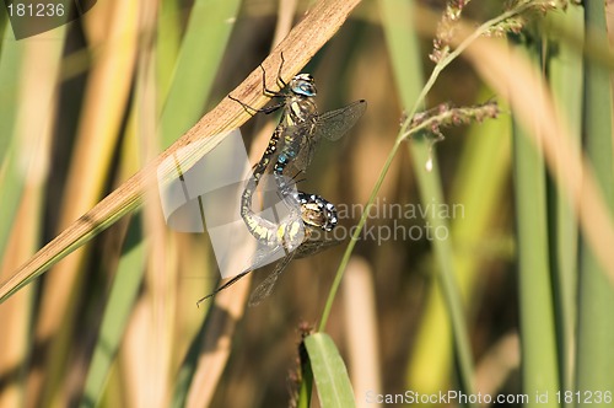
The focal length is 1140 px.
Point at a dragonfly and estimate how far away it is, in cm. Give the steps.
Pixel: (292, 139)
Edges: (251, 232), (314, 82)
Size in the image = sqrt((314 - 251)**2 + (232 - 82)**2) = 163 px
Real size ~ 5.8 cm
Distance from the camera = focal length * real size / size in the image = 1140 * 5.8 / 163 = 40.6 cm
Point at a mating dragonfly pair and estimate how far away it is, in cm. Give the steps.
Pixel: (299, 159)
Edges: (257, 304), (311, 78)
Size in the image = sqrt((311 - 257)**2 + (304 - 78)**2) = 232 px
Real size ~ 8.2 cm
Distance from the camera = focal length * real size / size in the image = 1140 * 8.2 / 232 = 40.3 cm
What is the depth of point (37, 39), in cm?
41.1
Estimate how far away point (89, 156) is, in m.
0.439
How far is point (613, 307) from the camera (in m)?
0.374
